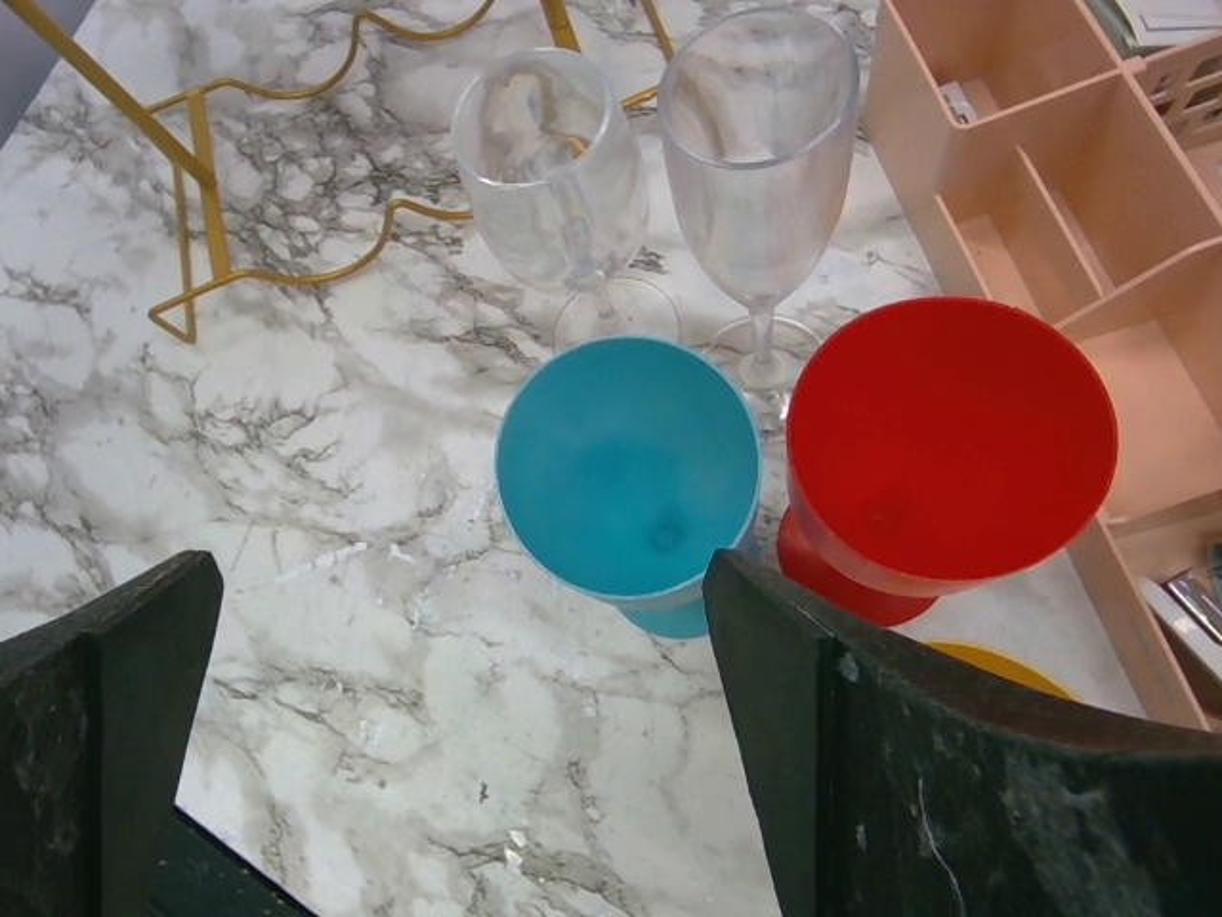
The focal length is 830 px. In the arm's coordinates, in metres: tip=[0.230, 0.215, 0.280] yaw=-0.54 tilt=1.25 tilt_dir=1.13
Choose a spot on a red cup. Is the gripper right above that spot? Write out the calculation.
Red cup: at (951, 425)
Spot straight below the gripper: (655, 694)
Error right in the picture ~ 0.112 m
Error up in the picture ~ 0.060 m
Picture right, in the arm's axes = (cos(yaw), sin(yaw)) = (cos(-0.54), sin(-0.54)) = (0.858, -0.514)
Picture up, in the arm's axes = (-sin(yaw), cos(yaw)) = (0.514, 0.858)
Move = error right * picture right + error up * picture up = 0.112 * (0.858, -0.514) + 0.060 * (0.514, 0.858) = (0.127, -0.006) m
Goal = tip + move = (0.230, 0.215) + (0.127, -0.006) = (0.357, 0.209) m
Length of the move = sqrt(0.127**2 + (-0.006)**2) = 0.127 m
Lined up (within 0.02 m)? 0.127 >= 0.02, so no
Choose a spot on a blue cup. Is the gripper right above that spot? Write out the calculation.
Blue cup: at (627, 449)
Spot straight below the gripper: (655, 694)
Error right in the picture ~ 0.009 m, ignoring height (the point only appears left of the landing spot because of the viewpoint)
Error up in the picture ~ 0.084 m
Picture right, in the arm's axes = (cos(yaw), sin(yaw)) = (cos(-0.54), sin(-0.54)) = (0.858, -0.514)
Picture up, in the arm's axes = (-sin(yaw), cos(yaw)) = (0.514, 0.858)
Move = error right * picture right + error up * picture up = 0.009 * (0.858, -0.514) + 0.084 * (0.514, 0.858) = (0.051, 0.067) m
Goal = tip + move = (0.230, 0.215) + (0.051, 0.067) = (0.281, 0.282) m
Length of the move = sqrt(0.051**2 + 0.067**2) = 0.084 m
Lined up (within 0.02 m)? 0.084 >= 0.02, so no
